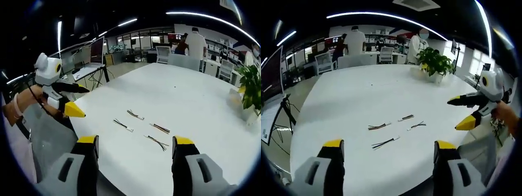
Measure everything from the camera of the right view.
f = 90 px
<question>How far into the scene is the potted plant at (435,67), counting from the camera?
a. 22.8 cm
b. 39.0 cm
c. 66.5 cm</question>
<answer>c.</answer>
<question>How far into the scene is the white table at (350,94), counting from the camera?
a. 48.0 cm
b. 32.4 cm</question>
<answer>a.</answer>
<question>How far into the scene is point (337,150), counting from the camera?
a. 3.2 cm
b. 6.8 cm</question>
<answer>b.</answer>
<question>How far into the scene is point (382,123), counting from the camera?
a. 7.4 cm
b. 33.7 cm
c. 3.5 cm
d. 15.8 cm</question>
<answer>b.</answer>
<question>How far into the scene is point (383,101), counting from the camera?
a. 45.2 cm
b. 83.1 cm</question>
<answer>a.</answer>
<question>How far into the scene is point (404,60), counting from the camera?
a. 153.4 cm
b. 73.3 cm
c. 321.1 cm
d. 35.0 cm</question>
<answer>c.</answer>
